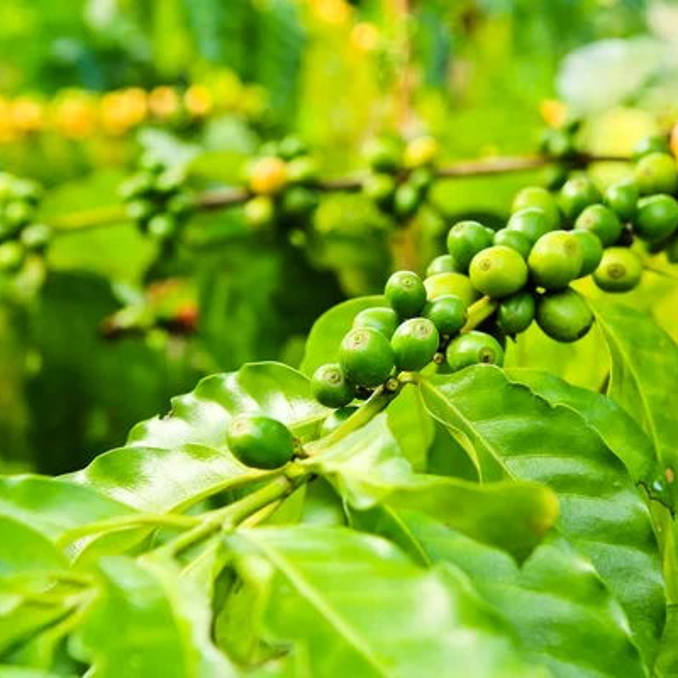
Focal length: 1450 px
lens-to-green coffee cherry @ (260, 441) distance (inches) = 11.5
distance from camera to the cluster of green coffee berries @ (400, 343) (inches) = 12.5
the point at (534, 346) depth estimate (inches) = 15.0
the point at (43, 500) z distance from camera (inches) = 11.0
